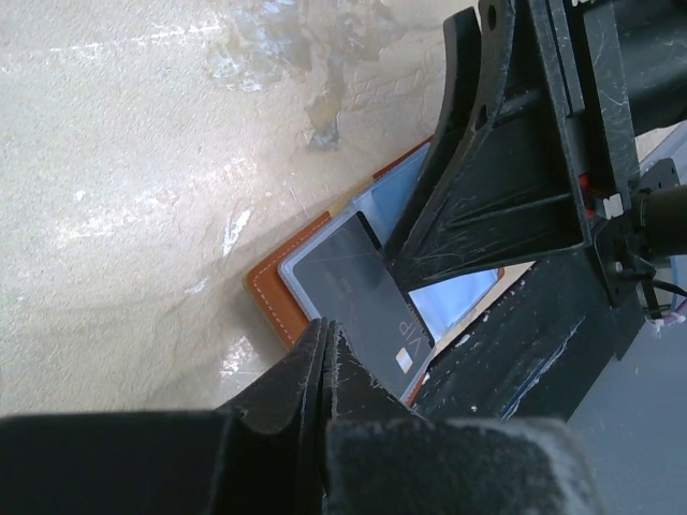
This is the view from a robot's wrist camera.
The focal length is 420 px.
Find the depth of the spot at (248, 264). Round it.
Around 19 centimetres
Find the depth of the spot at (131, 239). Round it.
Around 16 centimetres
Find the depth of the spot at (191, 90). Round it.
Around 18 centimetres
